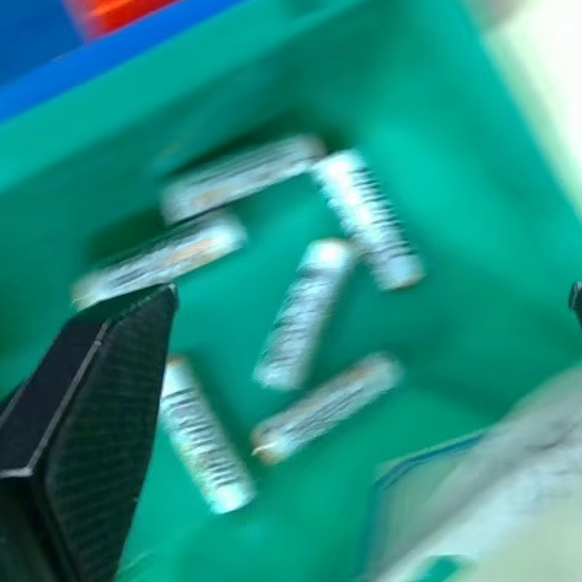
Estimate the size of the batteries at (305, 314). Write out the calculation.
True span ≈ 5.4 cm
Opposite edges: (273, 388), (339, 239)
Span in pixels = √((339 − 273)² + (388 − 239)²) = 163 px
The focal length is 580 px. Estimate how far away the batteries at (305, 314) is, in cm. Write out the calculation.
Distance = focal length × true span / span in pixels = 580 × 5.4 / 163 = 19.2 cm
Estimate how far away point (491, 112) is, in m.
0.13
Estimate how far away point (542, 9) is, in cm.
22.9
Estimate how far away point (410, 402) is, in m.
0.19
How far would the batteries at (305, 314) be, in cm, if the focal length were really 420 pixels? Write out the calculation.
Distance = focal length × true span / span in pixels = 420 × 5.4 / 163 = 13.9 cm
